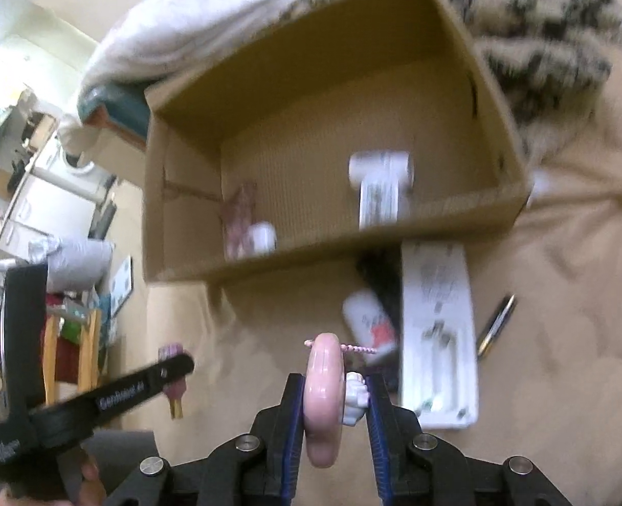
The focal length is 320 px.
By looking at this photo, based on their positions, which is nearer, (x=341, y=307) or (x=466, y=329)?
(x=466, y=329)

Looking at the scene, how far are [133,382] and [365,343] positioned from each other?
14.6 cm

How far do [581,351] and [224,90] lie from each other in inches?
14.23

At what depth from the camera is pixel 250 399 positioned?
24.7 cm

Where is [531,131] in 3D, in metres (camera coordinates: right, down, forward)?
(0.168, -0.104, 0.191)

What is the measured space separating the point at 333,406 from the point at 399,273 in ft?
0.473

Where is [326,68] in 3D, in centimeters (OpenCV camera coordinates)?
(1.0, -17.6, 26.2)

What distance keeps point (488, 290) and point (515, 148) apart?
10.2cm

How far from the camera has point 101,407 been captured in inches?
4.59

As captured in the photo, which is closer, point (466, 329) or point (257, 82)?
point (466, 329)

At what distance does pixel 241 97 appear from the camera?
0.952 ft

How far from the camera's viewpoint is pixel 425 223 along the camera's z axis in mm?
156

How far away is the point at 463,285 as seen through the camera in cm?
18.2

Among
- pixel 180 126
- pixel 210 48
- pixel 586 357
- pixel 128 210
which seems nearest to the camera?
pixel 586 357

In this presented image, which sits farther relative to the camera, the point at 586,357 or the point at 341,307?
the point at 341,307

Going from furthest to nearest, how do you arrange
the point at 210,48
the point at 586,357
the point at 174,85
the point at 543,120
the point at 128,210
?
the point at 128,210 > the point at 210,48 > the point at 174,85 > the point at 543,120 > the point at 586,357

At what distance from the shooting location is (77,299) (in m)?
1.755

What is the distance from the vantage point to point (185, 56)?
0.496 metres

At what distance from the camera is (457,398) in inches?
5.75

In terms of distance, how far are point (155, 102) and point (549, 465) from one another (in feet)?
1.501

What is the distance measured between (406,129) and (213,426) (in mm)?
322

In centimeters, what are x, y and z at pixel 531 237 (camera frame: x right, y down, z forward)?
(15.2, -1.7, 18.1)

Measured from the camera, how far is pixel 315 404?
8.9cm
